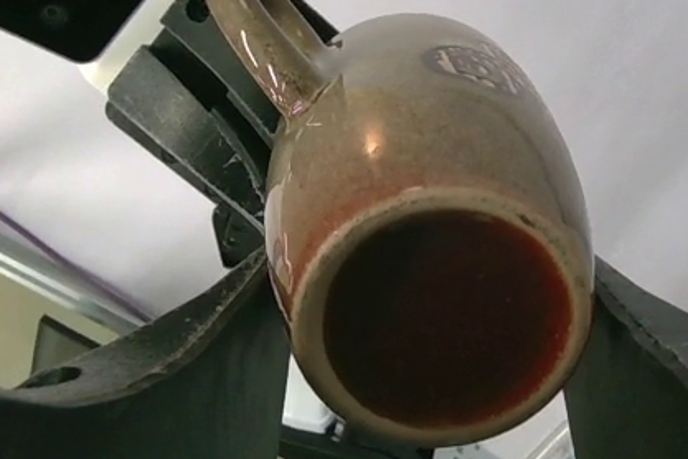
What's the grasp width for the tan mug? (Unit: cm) 5.0cm
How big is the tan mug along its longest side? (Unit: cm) 8.1cm
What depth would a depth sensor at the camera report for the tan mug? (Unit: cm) 8.7cm
